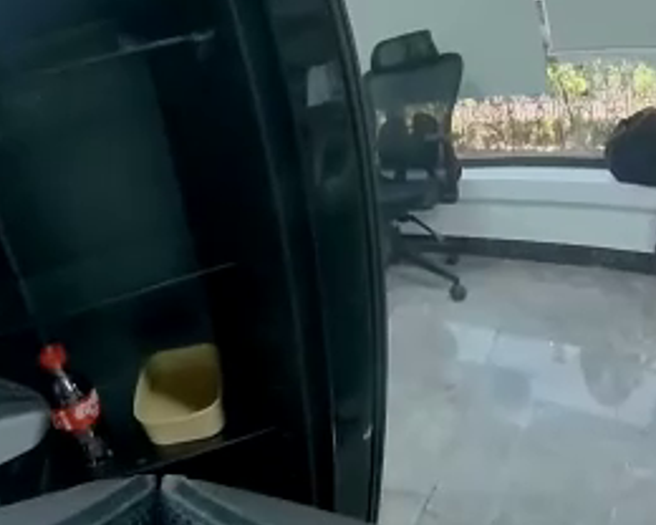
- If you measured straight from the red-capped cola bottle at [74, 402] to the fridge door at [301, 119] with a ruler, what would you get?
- Straight-line distance, the red-capped cola bottle at [74, 402] to the fridge door at [301, 119]: 35.0 cm.
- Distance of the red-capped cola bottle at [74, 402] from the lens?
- The z-distance from the camera to the red-capped cola bottle at [74, 402] is 32.2 cm.
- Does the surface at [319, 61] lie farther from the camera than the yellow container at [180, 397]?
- no
